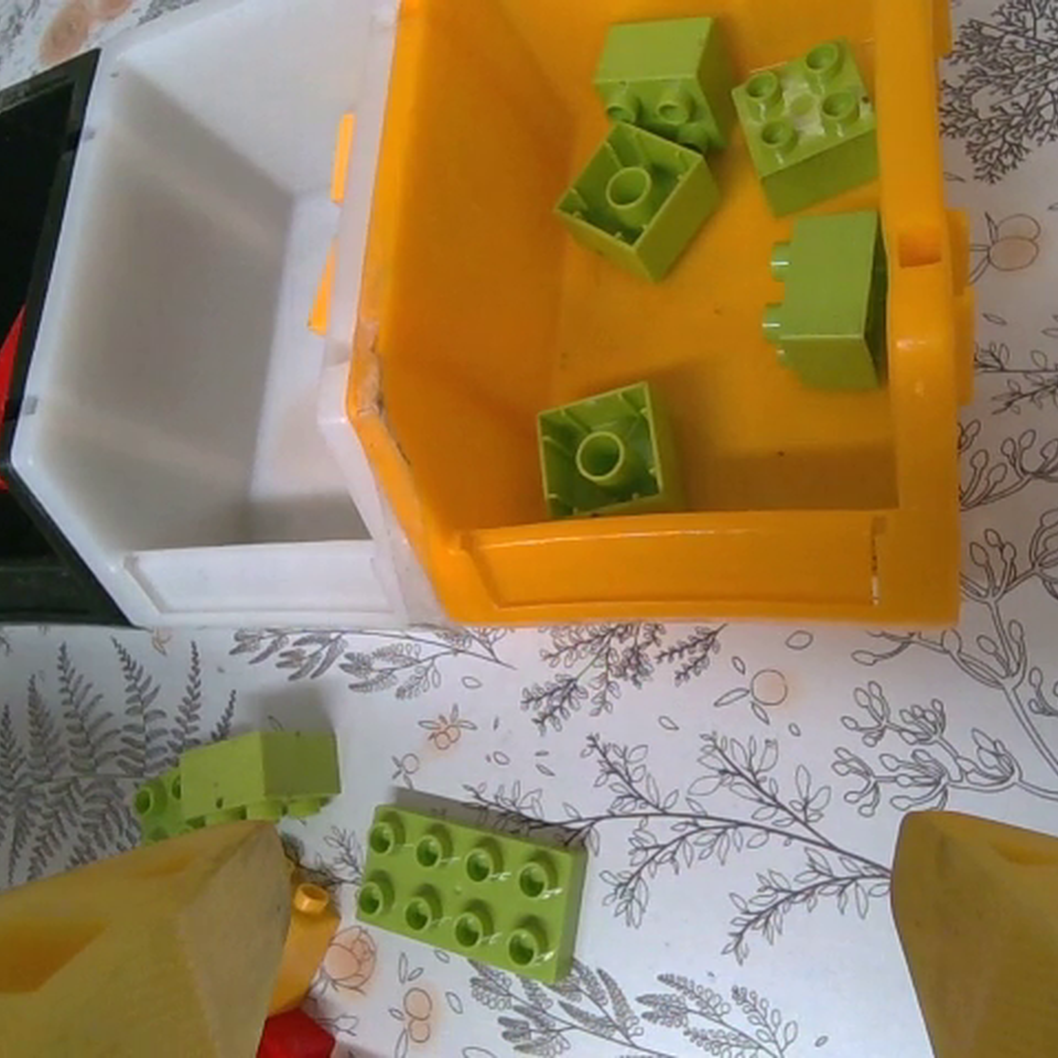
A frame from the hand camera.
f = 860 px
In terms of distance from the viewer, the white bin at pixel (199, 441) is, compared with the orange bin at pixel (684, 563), farther.
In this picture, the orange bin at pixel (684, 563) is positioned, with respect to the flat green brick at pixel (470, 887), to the right.
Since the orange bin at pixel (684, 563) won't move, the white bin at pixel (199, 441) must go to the right in the image to meet it.
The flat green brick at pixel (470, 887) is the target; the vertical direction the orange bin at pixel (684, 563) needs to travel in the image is down.
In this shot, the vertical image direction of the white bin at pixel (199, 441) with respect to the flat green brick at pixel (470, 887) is up.
